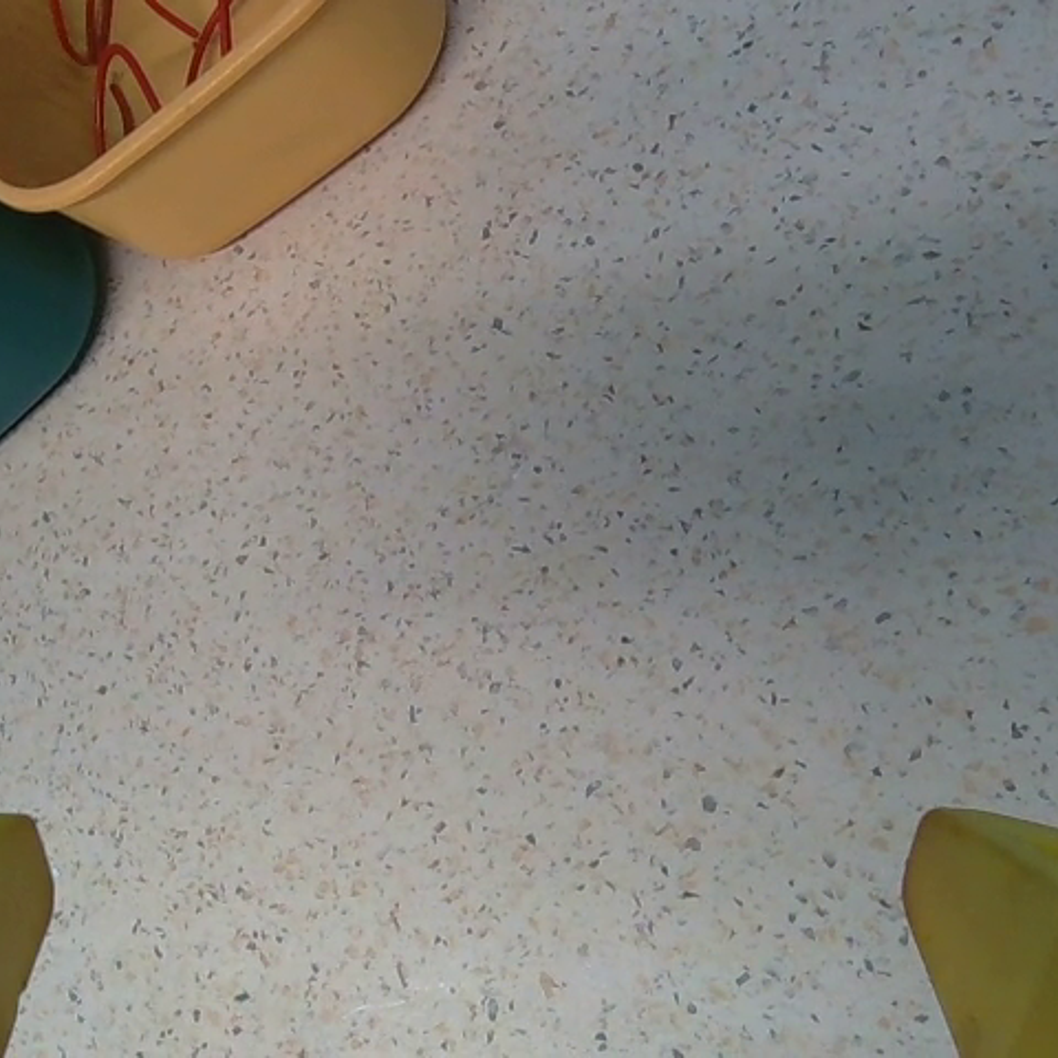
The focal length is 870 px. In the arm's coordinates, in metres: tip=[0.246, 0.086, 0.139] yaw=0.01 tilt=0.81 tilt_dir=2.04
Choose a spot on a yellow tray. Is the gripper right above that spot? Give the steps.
Yellow tray: at (318, 76)
Where the gripper would land: (700, 802)
Error right in the image ≈ -0.083 m
Error up in the image ≈ 0.200 m
Image right, in the arm's axes = (cos(yaw), sin(yaw)) = (cos(0.01), sin(0.01)) = (1.000, 0.010)
Image up, in the arm's axes = (-sin(yaw), cos(yaw)) = (-0.010, 1.000)
Move = error right · image right + error up · image up = -0.083 · (1.000, 0.010) + 0.200 · (-0.010, 1.000) = (-0.085, 0.199) m
Target = tip + move = (0.246, 0.086) + (-0.085, 0.199) = (0.161, 0.285) m
Length of the move = √((-0.085)² + 0.199²) = 0.216 m
Lined up (within 0.02 m)? 0.216 ≥ 0.02, so no
